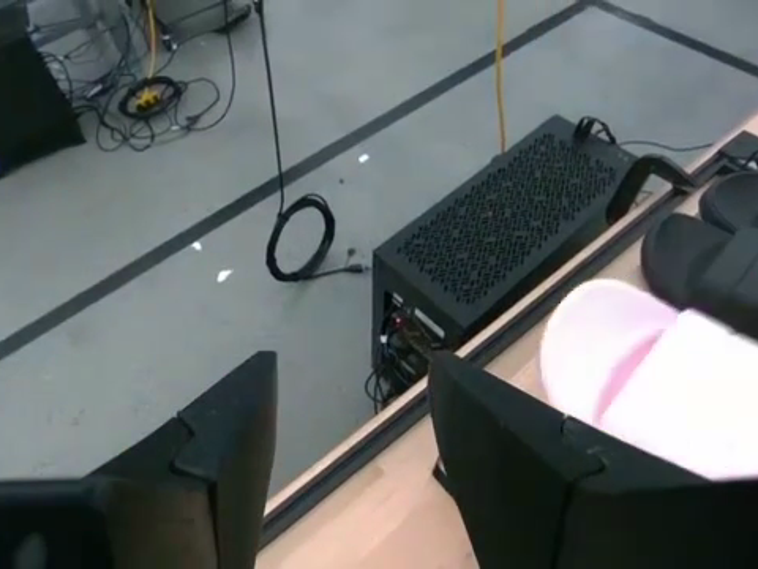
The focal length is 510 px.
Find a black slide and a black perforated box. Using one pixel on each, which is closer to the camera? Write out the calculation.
Black slide: at (735, 275), depth: about 39.6 cm
Black perforated box: at (463, 261), depth: about 97.7 cm
Compare the depths: 39.6 < 97.7
Closer: black slide
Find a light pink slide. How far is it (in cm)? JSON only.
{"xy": [652, 373], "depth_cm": 27.6}
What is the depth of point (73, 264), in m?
1.837
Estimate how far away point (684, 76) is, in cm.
210.7
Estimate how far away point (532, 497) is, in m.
0.067
